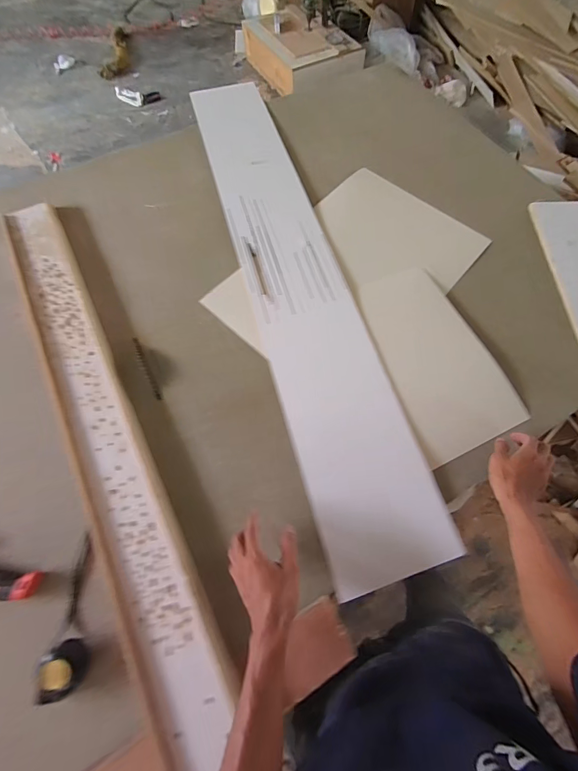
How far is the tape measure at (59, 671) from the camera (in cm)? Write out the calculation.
Endpoints: (89, 646), (35, 700)
True size ≈ 10.8 cm
Size in pixels = √((89 − 35)² + (700 − 646)²) = 76 px
Focal length ≈ 350 px
Distance = focal length × true size / size in pixels = 350 × 10.8 / 76 = 49.7 cm
